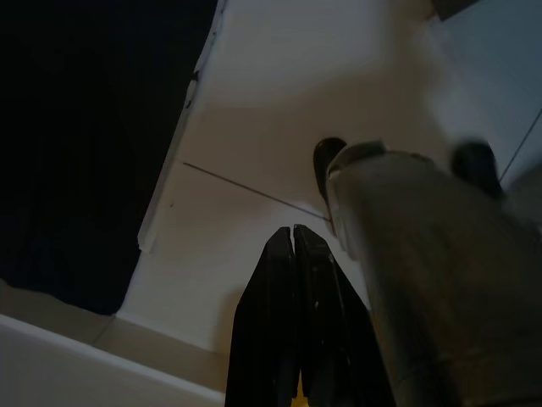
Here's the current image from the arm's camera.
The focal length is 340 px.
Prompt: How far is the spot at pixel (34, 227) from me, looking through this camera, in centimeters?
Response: 49.5 cm

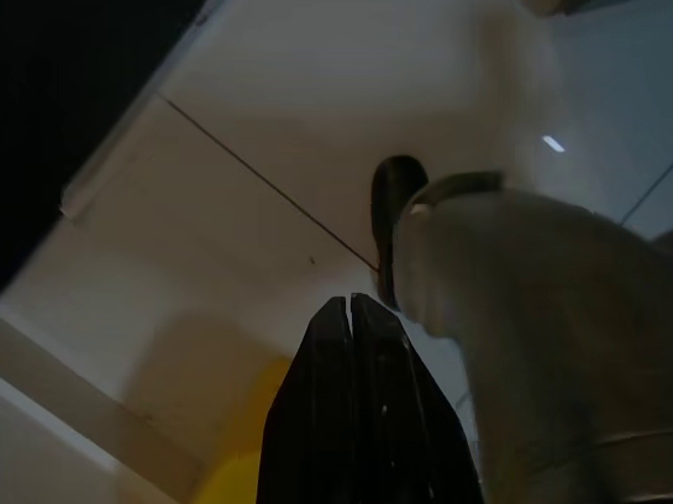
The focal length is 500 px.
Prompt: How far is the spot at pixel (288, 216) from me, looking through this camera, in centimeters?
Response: 60.2 cm

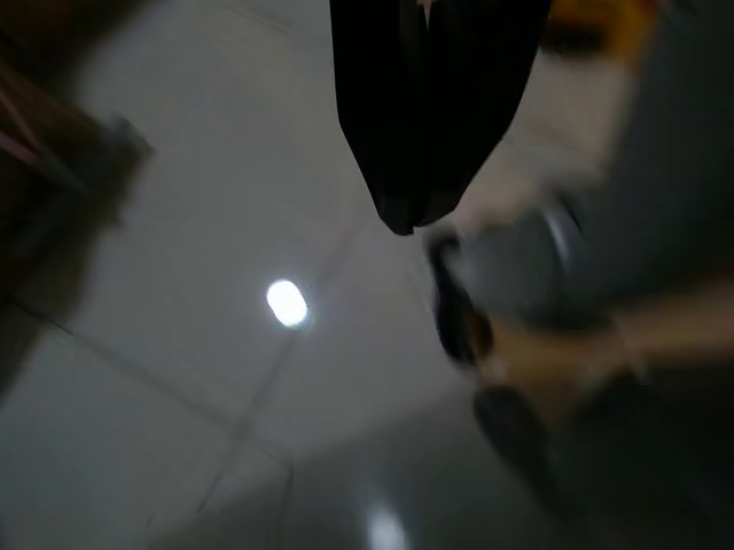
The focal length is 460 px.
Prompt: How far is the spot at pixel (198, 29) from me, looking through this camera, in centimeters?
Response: 85.7 cm

